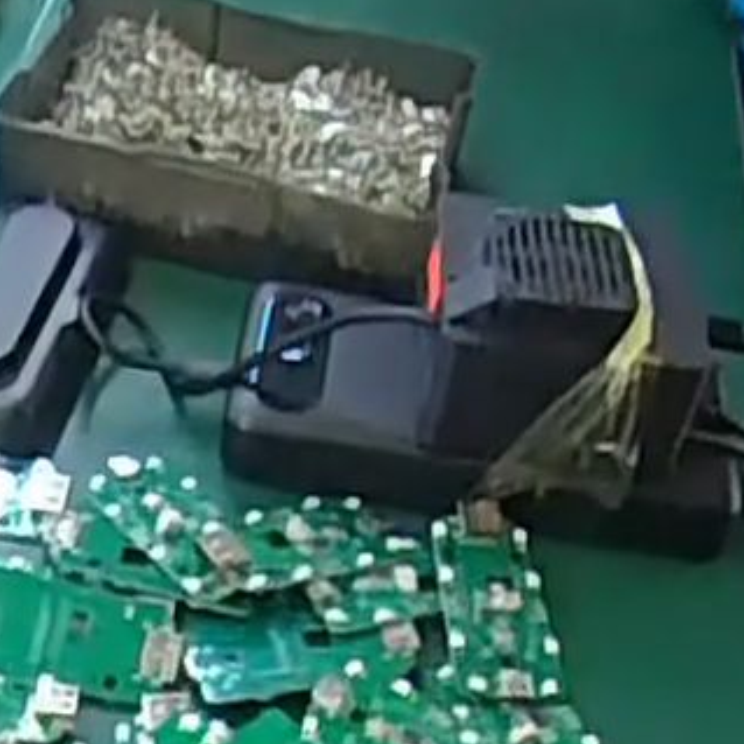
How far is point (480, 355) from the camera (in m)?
0.460
